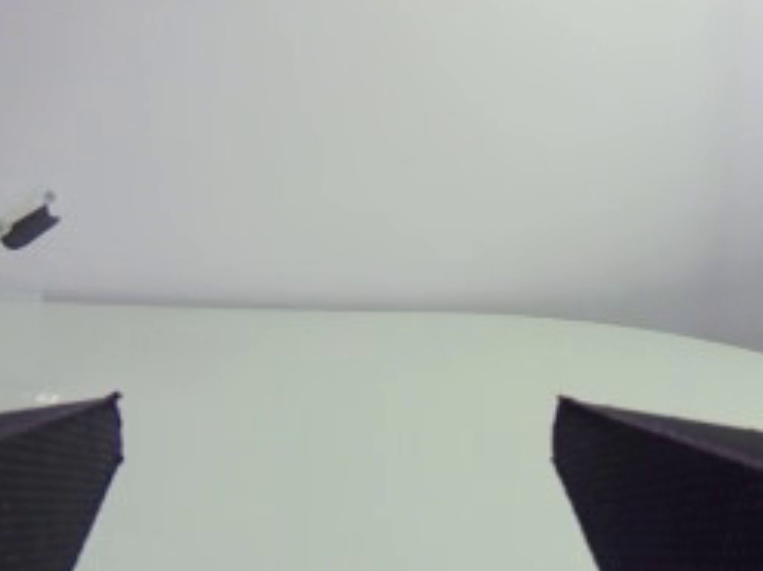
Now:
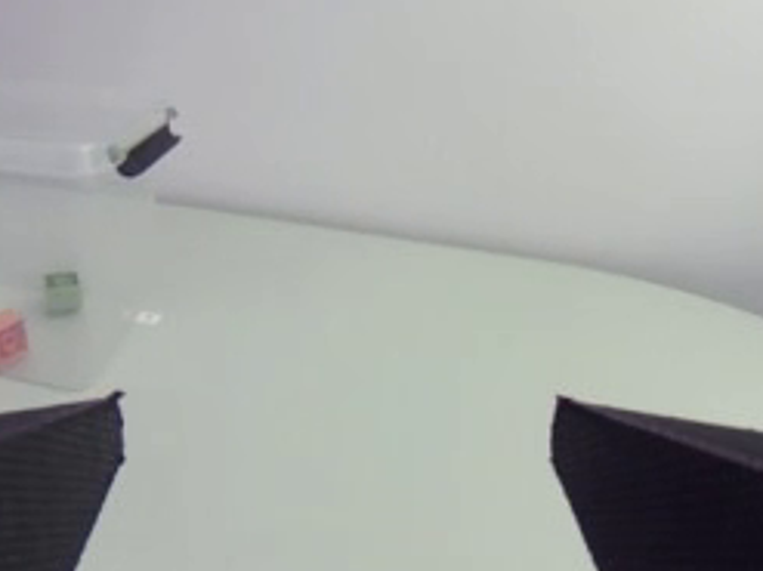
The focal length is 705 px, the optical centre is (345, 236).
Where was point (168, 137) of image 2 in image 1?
[47, 217]
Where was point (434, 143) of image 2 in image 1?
[301, 209]
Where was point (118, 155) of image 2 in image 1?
[3, 227]
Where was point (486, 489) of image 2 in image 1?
[389, 501]
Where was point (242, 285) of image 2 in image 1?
[134, 361]
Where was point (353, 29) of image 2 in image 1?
[213, 110]
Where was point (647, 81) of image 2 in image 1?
[495, 121]
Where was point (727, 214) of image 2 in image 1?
[593, 234]
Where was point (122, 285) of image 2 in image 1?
[19, 363]
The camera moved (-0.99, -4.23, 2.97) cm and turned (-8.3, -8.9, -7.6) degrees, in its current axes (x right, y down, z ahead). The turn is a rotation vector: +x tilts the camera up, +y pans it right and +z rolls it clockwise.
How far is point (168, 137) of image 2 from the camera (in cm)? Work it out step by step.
In image 1: (47, 217)
Lens distortion: too large to triangulate
Estimated depth ≈ 48.0 cm
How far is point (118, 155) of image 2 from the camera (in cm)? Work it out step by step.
In image 1: (3, 227)
Lens distortion: too large to triangulate
Estimated depth ≈ 39.3 cm
